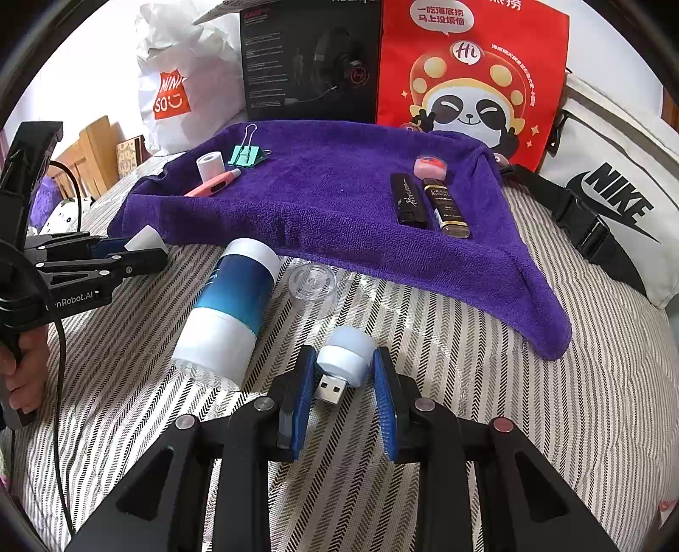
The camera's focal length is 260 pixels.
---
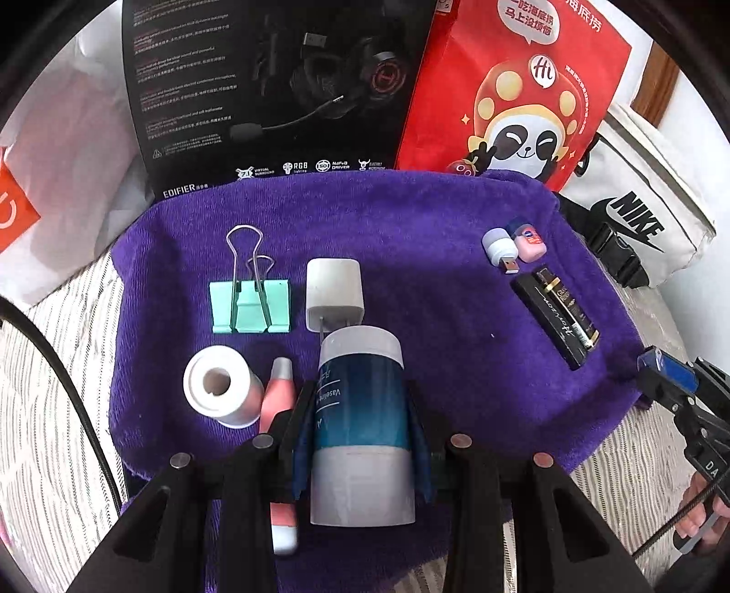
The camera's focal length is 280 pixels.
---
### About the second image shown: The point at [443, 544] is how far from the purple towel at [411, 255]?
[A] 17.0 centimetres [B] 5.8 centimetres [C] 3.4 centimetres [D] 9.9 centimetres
[A]

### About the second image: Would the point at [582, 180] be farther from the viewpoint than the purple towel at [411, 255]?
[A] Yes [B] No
[A]

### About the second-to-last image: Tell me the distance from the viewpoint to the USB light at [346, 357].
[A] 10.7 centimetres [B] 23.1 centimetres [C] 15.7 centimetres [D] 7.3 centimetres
[A]

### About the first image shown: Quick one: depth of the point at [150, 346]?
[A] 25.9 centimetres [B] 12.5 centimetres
[B]

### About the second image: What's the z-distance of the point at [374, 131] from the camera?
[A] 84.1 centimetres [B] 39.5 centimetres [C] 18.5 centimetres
[C]

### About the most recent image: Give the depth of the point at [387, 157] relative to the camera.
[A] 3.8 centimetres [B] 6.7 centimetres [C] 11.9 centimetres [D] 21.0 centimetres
[D]

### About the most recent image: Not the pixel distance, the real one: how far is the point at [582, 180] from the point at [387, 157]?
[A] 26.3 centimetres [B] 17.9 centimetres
[A]

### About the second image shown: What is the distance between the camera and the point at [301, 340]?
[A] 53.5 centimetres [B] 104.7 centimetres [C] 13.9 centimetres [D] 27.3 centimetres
[C]

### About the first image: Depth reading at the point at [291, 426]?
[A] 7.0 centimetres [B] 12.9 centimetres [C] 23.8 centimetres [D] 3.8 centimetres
[A]

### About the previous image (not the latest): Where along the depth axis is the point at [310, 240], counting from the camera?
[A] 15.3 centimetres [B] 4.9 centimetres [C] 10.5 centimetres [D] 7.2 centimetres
[A]

